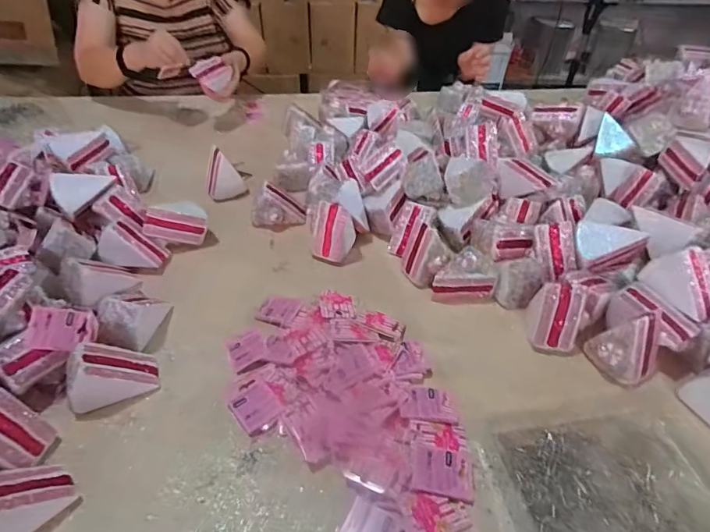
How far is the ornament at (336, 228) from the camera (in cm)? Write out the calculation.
Edge pixels: (334, 202), (334, 263)
Physical size: about 9.3 cm
Size in pixels = 263 - 202 = 61 px
Focal length: about 440 px
Depth = focal length * physical size / size in pixels = 440 * 9.3 / 61 = 67.1 cm
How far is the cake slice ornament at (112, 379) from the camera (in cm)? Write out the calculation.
Edge pixels: (65, 380), (160, 380)
Physical size: about 10.6 cm
Size in pixels = 160 - 65 = 95 px
Depth = focal length * physical size / size in pixels = 440 * 10.6 / 95 = 49.1 cm
